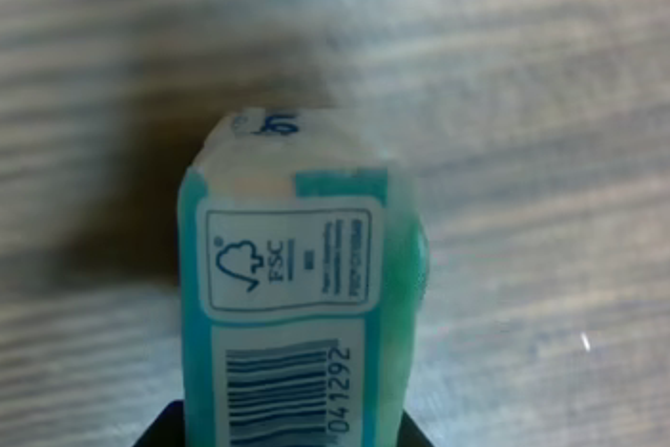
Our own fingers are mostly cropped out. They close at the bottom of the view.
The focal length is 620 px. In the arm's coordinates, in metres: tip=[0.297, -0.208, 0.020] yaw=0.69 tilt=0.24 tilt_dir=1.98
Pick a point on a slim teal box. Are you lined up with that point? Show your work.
Slim teal box: at (304, 348)
Where the gripper would land: (260, 437)
Offset right in the picture ≈ 0.003 m
Offset up in the picture ≈ 0.024 m
Picture right, in the arm's axes = (cos(yaw), sin(yaw)) = (cos(0.69), sin(0.69)) = (0.771, 0.637)
Picture up, in the arm's axes = (-sin(yaw), cos(yaw)) = (-0.637, 0.771)
Move = offset right · picture right + offset up · picture up = 0.003 · (0.771, 0.637) + 0.024 · (-0.637, 0.771) = (-0.013, 0.020) m
Target = tip + move = (0.297, -0.208) + (-0.013, 0.020) = (0.284, -0.188) m
Length of the move = √((-0.013)² + 0.020²) = 0.024 m
Lined up (within 0.02 m)? 0.024 ≥ 0.02, so no
